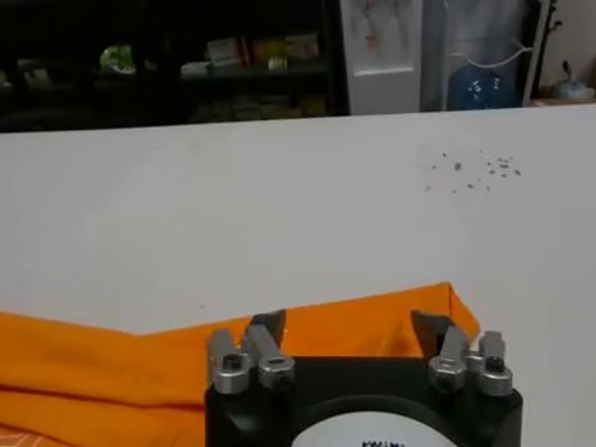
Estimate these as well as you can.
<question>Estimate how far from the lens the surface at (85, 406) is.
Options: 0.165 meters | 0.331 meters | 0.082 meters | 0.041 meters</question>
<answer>0.331 meters</answer>
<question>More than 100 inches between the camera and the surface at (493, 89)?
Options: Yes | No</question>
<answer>No</answer>
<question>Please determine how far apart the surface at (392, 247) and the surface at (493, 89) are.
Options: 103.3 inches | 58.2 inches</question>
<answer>58.2 inches</answer>
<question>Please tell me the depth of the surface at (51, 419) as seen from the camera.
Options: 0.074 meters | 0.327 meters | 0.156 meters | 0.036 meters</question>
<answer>0.327 meters</answer>
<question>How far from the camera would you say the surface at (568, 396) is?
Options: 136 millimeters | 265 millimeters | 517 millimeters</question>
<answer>265 millimeters</answer>
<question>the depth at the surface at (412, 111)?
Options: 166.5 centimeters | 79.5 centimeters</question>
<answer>166.5 centimeters</answer>
